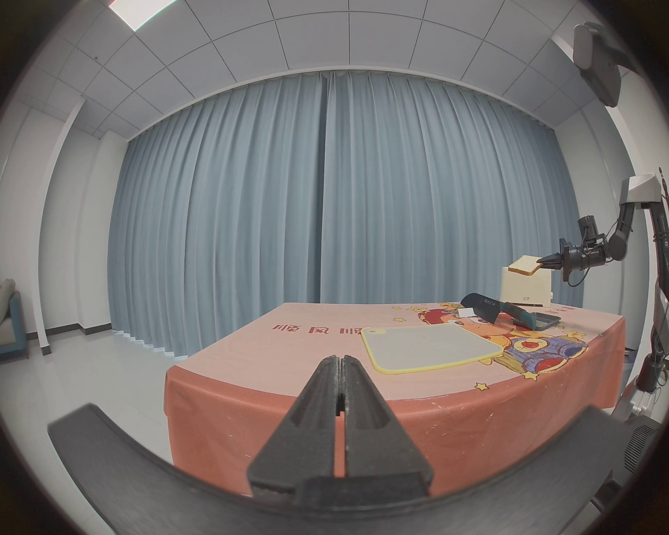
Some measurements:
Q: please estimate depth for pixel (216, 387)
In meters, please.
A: 0.17 meters.
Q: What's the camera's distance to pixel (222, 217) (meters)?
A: 1.24 meters.
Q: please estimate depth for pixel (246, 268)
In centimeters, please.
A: 123 centimeters.
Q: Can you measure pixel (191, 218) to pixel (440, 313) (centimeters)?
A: 179 centimeters.
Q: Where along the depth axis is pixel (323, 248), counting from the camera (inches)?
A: 45 inches.
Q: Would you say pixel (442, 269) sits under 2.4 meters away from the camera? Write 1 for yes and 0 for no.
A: 1
